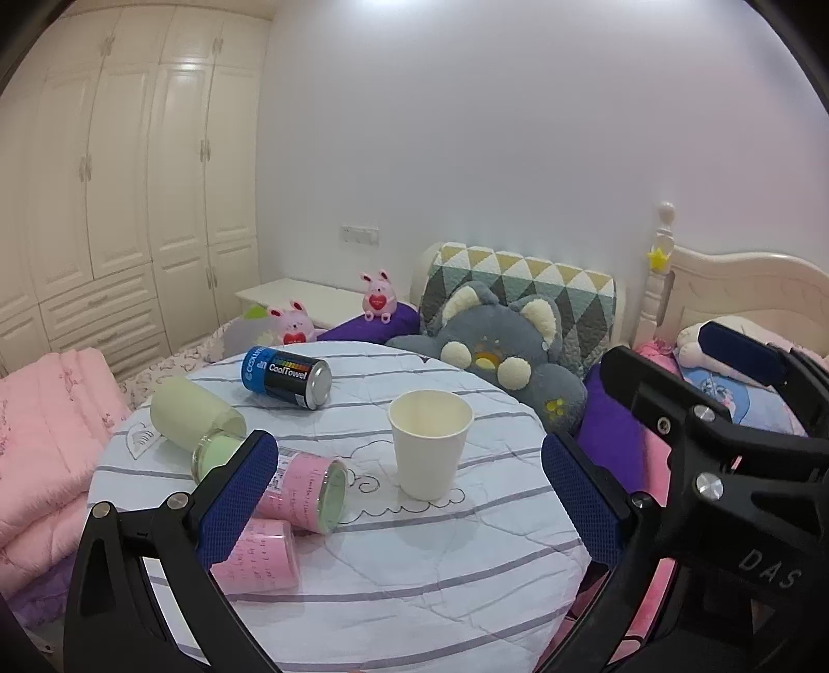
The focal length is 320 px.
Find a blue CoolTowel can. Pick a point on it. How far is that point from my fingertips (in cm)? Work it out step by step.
Where the fingertips would meet: pixel (406, 423), depth ≈ 13.1 cm
Blue CoolTowel can: pixel (286, 377), depth ≈ 37.0 cm
Ahead = object depth − fingertip depth = 37.0 − 13.1 = 23.9 cm
Right of the fingertips ≈ -14.8 cm
Down from the fingertips ≈ 1.1 cm
Total distance = √(ahead² + right² + down²) = √(23.9² + (-14.8)² + 1.1²) = 28.1 cm
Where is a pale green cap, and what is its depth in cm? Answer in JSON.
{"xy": [191, 414], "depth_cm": 26.8}
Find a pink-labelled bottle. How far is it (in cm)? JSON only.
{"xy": [305, 490], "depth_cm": 21.0}
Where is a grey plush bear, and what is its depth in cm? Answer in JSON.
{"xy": [497, 358], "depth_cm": 88.0}
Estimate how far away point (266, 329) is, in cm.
122.4
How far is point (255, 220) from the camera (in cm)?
193.3
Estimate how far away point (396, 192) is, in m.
1.31
